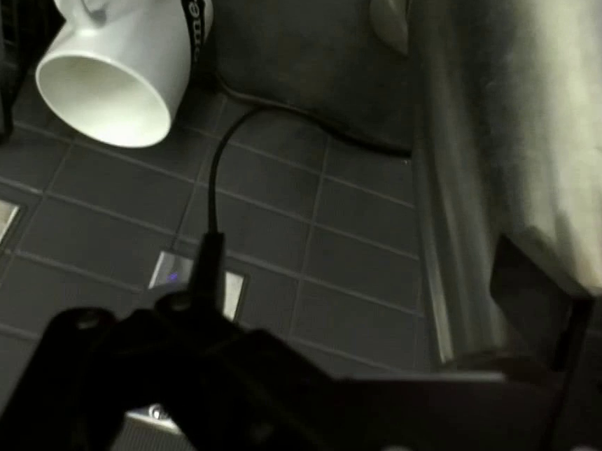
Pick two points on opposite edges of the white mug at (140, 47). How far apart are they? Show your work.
Physical span ≈ 8.5 cm
Opposite edges: (56, 35), (197, 55)
Span in pixels = sqrt((197 - 56)^2 + (55 - 35)^2) = 142 px
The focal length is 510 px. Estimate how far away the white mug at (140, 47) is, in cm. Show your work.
Depth = focal length * physical span / span in pixels = 510 * 8.5 / 142 = 30.5 cm
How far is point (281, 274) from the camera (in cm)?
38.5
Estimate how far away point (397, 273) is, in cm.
41.4
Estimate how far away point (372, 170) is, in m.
0.453
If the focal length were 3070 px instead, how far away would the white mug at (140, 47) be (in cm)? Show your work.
Depth = focal length * physical span / span in pixels = 3070 * 8.5 / 142 = 183.8 cm
